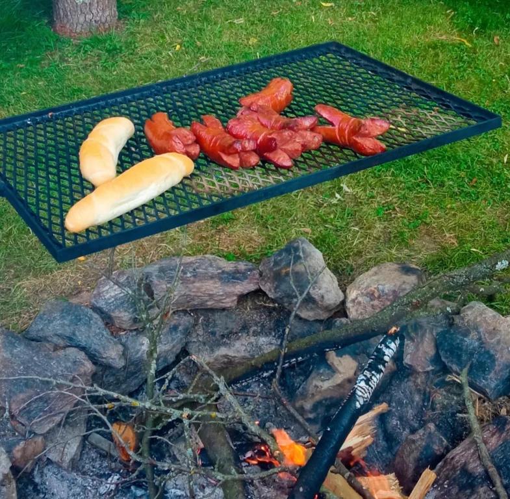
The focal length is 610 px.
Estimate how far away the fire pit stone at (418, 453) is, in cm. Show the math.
Edge pixels: (440, 432), (397, 477)
True size ≈ 25.5 cm
Size in pixels = √((440 - 397)² + (477 - 432)²) = 62 px
Depth = focal length · true size / size in pixels = 610 · 25.5 / 62 = 250.9 cm
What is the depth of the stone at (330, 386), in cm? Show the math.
Edge pixels: (350, 356), (303, 417)
True size ≈ 34.8 cm
Size in pixels = √((350 - 303)² + (417 - 356)²) = 77 px
Depth = focal length · true size / size in pixels = 610 · 34.8 / 77 = 275.7 cm
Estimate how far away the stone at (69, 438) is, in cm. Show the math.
Edge pixels: (77, 409), (63, 467)
True size ≈ 25.5 cm
Size in pixels = √((77 - 63)² + (467 - 409)²) = 60 px
Depth = focal length · true size / size in pixels = 610 · 25.5 / 60 = 259.2 cm
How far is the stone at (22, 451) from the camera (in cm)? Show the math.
Edge pixels: (0, 444), (45, 444)
True size ≈ 17.9 cm
Size in pixels = 45 - 0 = 45 px
Depth = focal length · true size / size in pixels = 610 · 17.9 / 45 = 242.6 cm
